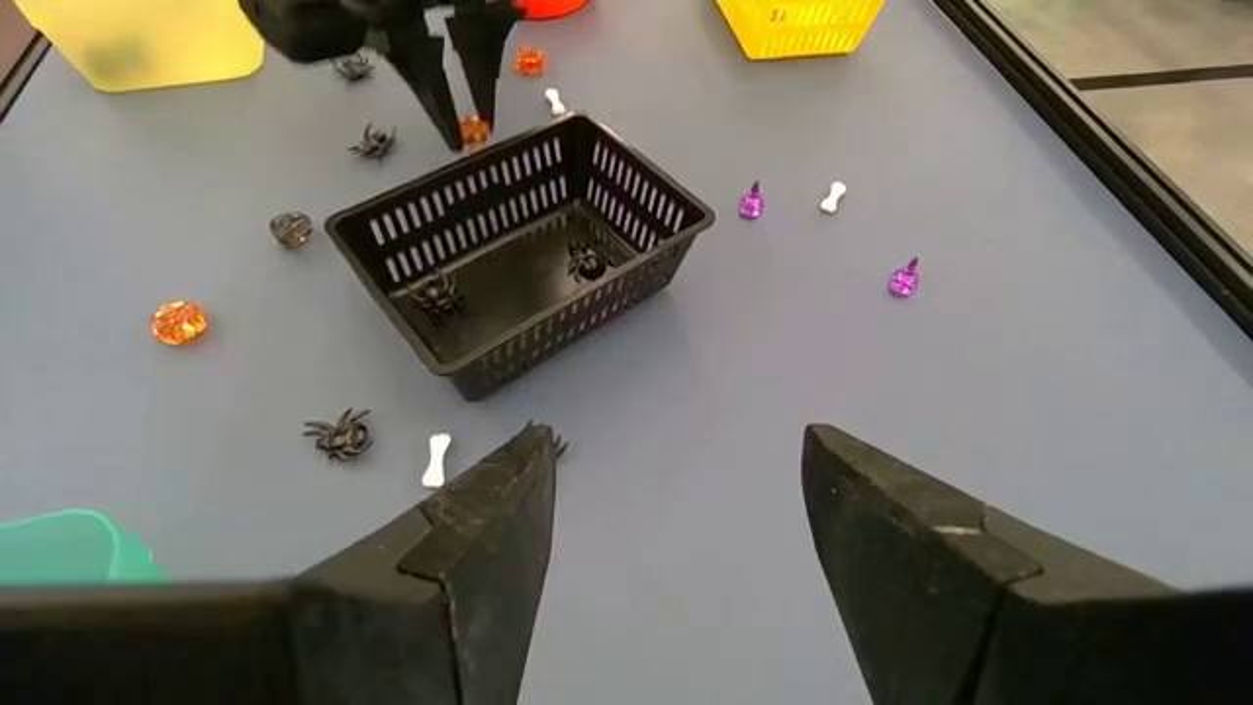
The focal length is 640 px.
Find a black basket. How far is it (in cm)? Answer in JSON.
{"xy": [558, 192], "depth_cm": 37.2}
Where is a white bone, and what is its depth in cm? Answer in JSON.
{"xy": [437, 463], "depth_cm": 28.3}
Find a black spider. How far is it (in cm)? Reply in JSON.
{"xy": [441, 302], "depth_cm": 33.6}
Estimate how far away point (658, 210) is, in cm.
33.5
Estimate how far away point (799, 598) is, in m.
0.258
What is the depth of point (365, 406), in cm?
30.3
